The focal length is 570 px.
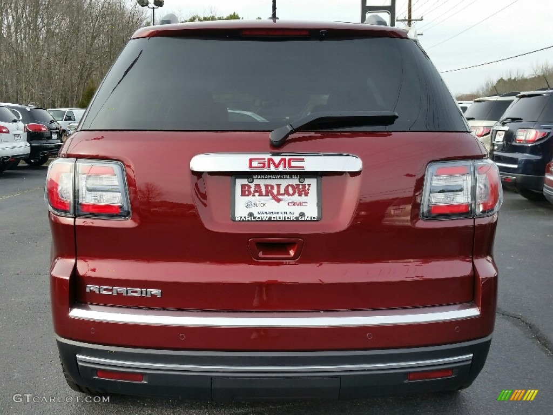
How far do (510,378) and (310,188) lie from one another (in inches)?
76.6

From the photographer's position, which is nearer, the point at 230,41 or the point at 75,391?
the point at 230,41

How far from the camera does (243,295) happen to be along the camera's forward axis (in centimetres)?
211

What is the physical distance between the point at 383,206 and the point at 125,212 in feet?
3.18

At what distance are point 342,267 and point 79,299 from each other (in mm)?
1008

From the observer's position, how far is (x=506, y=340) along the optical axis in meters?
3.83

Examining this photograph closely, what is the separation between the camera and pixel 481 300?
7.27 ft

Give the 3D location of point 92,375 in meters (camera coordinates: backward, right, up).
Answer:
(-2.23, -0.72, -0.65)

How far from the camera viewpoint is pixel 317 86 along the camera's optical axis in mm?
2398

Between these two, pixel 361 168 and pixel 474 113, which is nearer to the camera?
pixel 361 168

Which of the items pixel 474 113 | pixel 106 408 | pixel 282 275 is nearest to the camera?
pixel 282 275

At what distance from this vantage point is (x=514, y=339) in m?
3.86

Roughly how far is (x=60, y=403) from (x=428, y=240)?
2.06 metres

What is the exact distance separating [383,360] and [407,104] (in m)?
1.02

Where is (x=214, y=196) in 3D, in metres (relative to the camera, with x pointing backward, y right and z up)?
(-2.12, -0.23, 0.04)

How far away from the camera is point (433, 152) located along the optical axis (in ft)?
7.17

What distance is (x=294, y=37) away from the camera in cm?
247

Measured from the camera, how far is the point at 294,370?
2.12 meters

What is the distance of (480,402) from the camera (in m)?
2.96

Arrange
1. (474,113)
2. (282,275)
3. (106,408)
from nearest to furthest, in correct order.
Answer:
(282,275) < (106,408) < (474,113)

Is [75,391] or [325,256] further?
[75,391]

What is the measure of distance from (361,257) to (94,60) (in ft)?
182

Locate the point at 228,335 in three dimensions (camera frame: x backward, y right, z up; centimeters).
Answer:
(-209, -18, -47)
